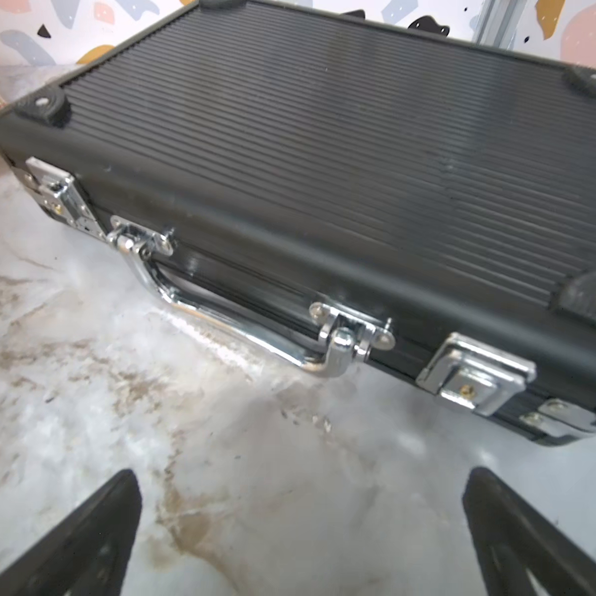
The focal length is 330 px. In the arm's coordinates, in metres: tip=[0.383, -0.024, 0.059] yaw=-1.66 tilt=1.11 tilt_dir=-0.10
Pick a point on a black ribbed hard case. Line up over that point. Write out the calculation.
Black ribbed hard case: pixel (406, 172)
Going straight down, the gripper lands at: (304, 509)
Gap right in the picture ~ 0.042 m
Gap up in the picture ~ 0.108 m
Picture right, in the arm's axes = (cos(yaw), sin(yaw)) = (cos(-1.66), sin(-1.66)) = (-0.089, -0.996)
Picture up, in the arm's axes = (-sin(yaw), cos(yaw)) = (0.996, -0.089)
Move = gap right * picture right + gap up * picture up = 0.042 * (-0.089, -0.996) + 0.108 * (0.996, -0.089) = (0.104, -0.051) m
New position = tip + move = (0.383, -0.024) + (0.104, -0.051) = (0.487, -0.075) m
Distance to move = sqrt(0.104**2 + (-0.051)**2) = 0.116 m
Lined up before moving (within 0.02 m)? 0.116 >= 0.02, so no
